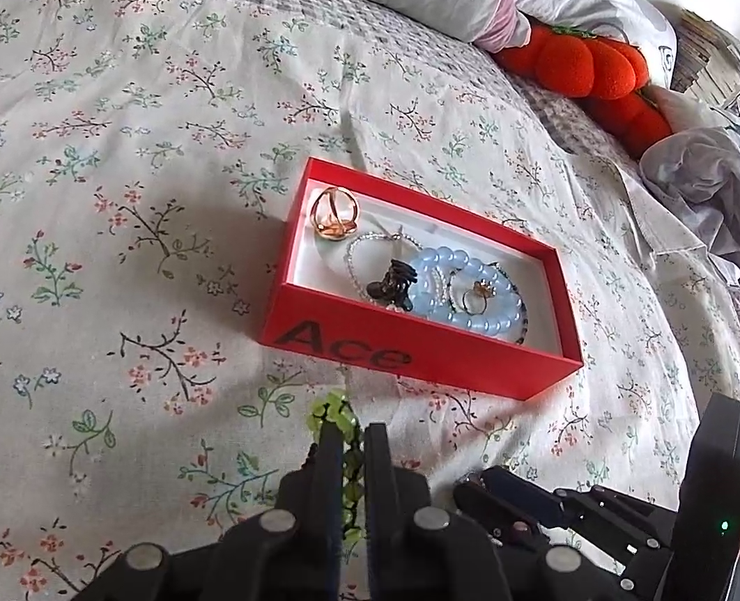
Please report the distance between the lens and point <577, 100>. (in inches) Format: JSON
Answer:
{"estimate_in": 30.4}
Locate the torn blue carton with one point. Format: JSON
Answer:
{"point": null}
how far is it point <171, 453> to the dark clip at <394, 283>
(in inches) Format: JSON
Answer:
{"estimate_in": 5.2}
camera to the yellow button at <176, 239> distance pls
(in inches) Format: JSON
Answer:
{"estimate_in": null}
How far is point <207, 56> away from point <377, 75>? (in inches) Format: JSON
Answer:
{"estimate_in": 6.8}
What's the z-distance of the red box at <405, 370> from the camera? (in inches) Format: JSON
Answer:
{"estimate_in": 9.4}
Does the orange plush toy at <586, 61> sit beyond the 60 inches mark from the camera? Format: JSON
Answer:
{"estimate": false}
